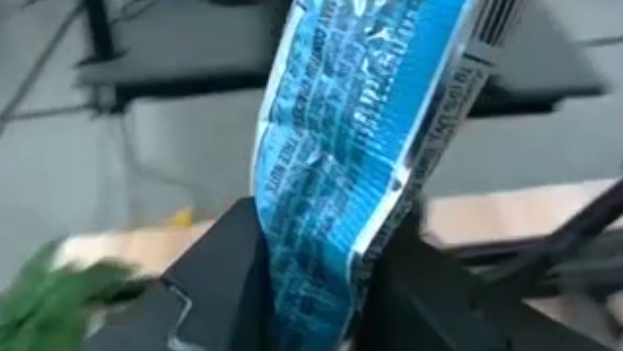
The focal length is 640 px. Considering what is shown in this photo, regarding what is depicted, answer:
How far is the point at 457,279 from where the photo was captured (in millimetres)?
79

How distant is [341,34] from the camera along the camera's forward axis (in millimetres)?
85

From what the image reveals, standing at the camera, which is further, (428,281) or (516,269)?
(516,269)

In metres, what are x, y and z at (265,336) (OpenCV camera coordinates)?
(-0.007, 0.023, 0.095)

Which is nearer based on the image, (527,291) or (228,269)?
(228,269)

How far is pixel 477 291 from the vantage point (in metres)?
0.075

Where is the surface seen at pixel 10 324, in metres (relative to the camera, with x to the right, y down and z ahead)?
(-0.278, 0.138, 0.572)

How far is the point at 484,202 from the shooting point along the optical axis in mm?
829

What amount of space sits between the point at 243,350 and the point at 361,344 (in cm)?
3.2

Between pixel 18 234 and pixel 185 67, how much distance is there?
1581 millimetres

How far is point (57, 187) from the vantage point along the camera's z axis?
2416 millimetres

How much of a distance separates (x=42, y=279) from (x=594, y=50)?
8.981ft

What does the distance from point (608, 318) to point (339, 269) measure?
64.9 cm

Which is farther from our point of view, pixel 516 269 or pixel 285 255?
pixel 516 269

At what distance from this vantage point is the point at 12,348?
1.858 feet

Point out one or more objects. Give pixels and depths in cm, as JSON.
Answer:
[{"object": "blue granola bar", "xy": [416, 51], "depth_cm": 8.1}]

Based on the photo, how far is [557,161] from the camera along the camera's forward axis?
2167 millimetres

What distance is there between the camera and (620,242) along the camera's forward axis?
2.336 ft
